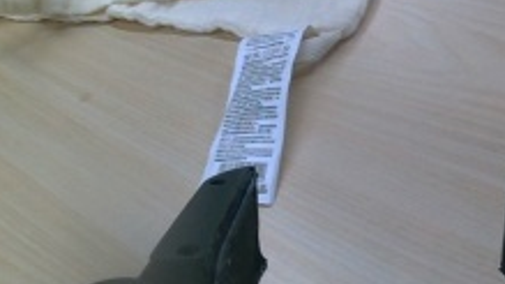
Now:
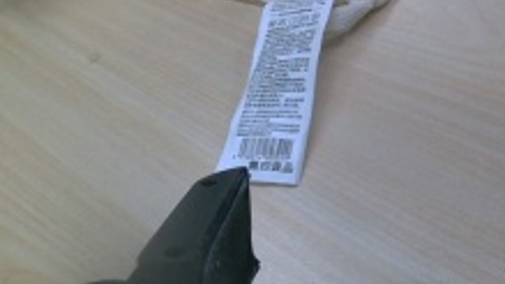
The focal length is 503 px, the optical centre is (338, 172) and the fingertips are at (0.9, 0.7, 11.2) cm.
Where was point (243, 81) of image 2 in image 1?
[221, 111]
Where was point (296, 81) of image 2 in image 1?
[268, 109]
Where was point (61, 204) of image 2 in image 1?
[53, 233]
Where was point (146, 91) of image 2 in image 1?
[132, 125]
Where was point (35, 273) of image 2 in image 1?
out of view
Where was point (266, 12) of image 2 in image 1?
[242, 47]
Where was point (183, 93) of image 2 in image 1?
[166, 125]
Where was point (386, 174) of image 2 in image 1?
[354, 191]
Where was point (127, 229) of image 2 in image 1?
[116, 254]
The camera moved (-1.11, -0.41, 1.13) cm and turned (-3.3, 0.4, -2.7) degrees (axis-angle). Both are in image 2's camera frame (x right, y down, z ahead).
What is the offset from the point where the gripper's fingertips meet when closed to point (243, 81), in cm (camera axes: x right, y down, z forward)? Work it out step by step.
Match in image 1: (221, 111)
Lens distortion: small
Corrected for the turn = (221, 111) rotated by (3.3, -0.4, 2.7) degrees = (220, 76)
Disparity in x = 220 - 243 = -23 px
Pixels from centre = 220 - 338 = -118 px
Depth = (focal length * move right - pixels from centre * move ahead) / disparity = (503 * (-1.11) - (-118) * 1.13) / (-23) = (-558.33 - (-133.34)) / (-23) = -424.99 / (-23) = 18.5 cm
Right of the camera = (x - centre x) * depth / focal length = (243 - 338) * 18.5 / 503 = -3.5 cm
Down from the camera = (y - centre y) * depth / focal length = (81 - 172) * 18.5 / 503 = -3.3 cm
Offset = (right, down, depth) - fingertips = (-3.5, -3.3, 18.5) - (0.9, 0.7, 11.2) = (-4.4, -4.0, 7.3) cm
If I closed now, would that point be between the fingertips? no
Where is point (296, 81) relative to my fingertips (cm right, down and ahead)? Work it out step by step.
Match in image 1: (268, 109)
Lens distortion: small
Corrected for the turn = (268, 109) rotated by (3.3, -0.4, 2.7) degrees = (268, 76)
Disparity in x = 268 - 296 = -28 px
Pixels from centre = 268 - 338 = -70 px
Depth = (focal length * move right - pixels from centre * move ahead) / disparity = (503 * (-1.11) - (-70) * 1.13) / (-28) = (-558.33 - (-79.1)) / (-28) = -479.23 / (-28) = 17.1 cm
Right of the camera = (x - centre x) * depth / focal length = (296 - 338) * 17.1 / 503 = -1.4 cm
Down from the camera = (y - centre y) * depth / focal length = (81 - 172) * 17.1 / 503 = -3.1 cm
Offset = (right, down, depth) - fingertips = (-1.4, -3.1, 17.1) - (0.9, 0.7, 11.2) = (-2.3, -3.8, 5.9) cm
If I closed now, would that point be between the fingertips? no
